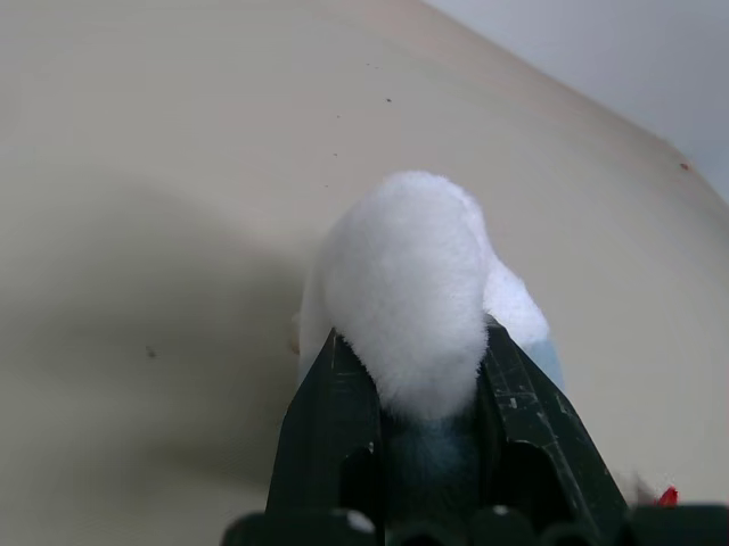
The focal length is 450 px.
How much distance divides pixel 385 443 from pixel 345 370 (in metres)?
0.01

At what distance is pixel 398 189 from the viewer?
8.0 centimetres

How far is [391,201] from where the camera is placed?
7.8 centimetres

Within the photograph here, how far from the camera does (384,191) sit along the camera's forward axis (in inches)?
3.21

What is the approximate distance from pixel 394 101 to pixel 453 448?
259mm

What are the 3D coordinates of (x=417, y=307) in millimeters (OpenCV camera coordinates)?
(8, 5, 67)

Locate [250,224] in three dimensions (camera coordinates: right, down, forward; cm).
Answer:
(-4.0, -1.8, 15.7)

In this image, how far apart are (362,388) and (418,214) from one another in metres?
0.03

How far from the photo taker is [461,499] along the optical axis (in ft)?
0.21

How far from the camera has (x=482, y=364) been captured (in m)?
0.07

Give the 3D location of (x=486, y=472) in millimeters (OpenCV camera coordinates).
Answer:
(18, 28, 63)

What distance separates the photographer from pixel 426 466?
0.07 meters

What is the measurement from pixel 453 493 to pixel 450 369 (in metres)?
0.02

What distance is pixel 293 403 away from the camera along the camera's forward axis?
64 millimetres

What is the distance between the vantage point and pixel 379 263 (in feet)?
0.24

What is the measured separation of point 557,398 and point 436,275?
2.5 centimetres

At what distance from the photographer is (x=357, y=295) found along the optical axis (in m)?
0.07
